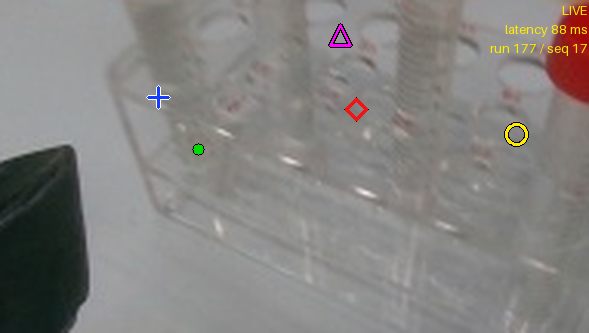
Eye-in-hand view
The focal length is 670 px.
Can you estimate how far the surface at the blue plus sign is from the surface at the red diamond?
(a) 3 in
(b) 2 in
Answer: (b) 2 in
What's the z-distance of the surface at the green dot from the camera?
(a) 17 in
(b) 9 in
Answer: (b) 9 in
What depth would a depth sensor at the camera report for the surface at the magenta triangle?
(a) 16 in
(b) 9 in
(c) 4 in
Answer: (b) 9 in
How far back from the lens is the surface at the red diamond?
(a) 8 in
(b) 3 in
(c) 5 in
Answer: (a) 8 in
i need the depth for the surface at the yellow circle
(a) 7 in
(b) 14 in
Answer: (a) 7 in
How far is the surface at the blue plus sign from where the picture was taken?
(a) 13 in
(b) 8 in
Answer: (b) 8 in
